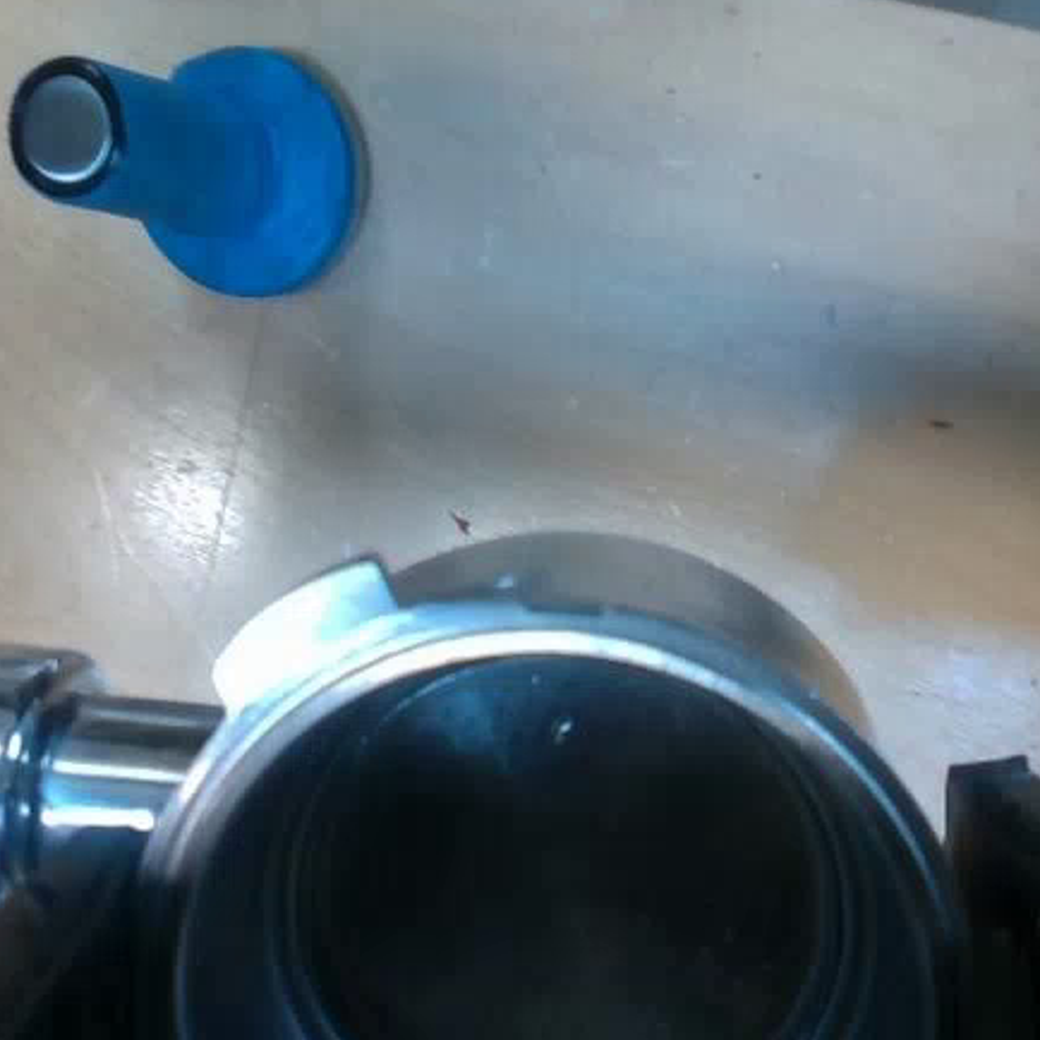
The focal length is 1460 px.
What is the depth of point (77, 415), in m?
0.341
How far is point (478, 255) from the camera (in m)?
0.304
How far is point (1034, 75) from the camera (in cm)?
26.5
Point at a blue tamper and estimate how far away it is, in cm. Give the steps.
Position in the image: (214, 161)
Opposite edges: (186, 61), (186, 276)
Apparent span = 276 - 61 = 215 px
Real span ≈ 4.4 cm
Depth = focal length × real span / apparent span = 1460 × 4.4 / 215 = 29.9 cm
